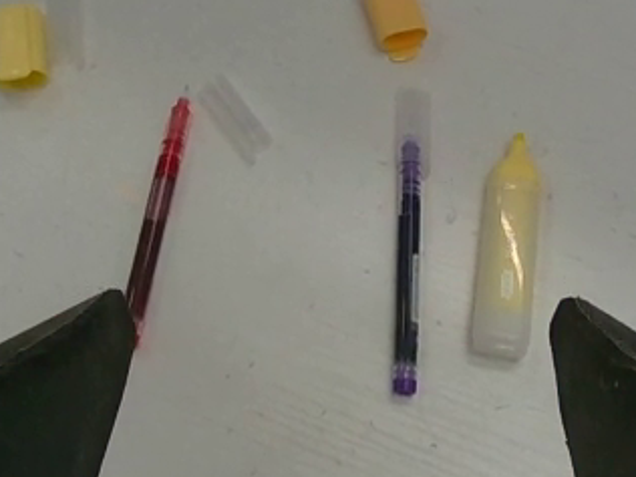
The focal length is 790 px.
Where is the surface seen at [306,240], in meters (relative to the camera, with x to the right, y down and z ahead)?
(-0.004, 0.001, 0.340)

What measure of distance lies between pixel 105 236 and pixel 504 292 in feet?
0.553

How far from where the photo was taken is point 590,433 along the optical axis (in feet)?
0.409

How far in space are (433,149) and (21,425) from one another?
274mm

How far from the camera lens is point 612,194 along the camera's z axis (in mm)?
349

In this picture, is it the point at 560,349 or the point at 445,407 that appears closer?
the point at 560,349

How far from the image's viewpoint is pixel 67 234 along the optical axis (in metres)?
0.341

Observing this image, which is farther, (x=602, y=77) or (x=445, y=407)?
(x=602, y=77)

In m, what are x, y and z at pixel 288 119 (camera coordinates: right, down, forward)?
(-0.013, -0.054, 0.363)

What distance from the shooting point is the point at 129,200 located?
13.66 inches

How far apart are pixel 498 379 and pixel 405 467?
5.2 centimetres

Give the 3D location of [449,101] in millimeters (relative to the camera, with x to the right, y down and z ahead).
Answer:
(62, -64, 367)

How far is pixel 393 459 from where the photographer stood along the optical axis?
0.305 metres

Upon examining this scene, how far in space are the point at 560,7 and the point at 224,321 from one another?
229 mm

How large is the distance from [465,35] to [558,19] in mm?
49

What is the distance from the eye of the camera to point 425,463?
30.4 centimetres

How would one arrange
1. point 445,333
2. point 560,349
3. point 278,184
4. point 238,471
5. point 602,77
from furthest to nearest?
point 602,77 > point 278,184 > point 445,333 > point 238,471 > point 560,349

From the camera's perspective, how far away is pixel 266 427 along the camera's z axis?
0.310 meters

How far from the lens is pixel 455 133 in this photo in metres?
0.360

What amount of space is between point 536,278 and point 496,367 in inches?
1.72

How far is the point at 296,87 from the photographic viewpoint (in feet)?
1.212

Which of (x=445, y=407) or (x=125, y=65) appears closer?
(x=445, y=407)

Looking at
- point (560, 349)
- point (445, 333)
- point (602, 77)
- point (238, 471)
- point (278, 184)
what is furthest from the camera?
point (602, 77)
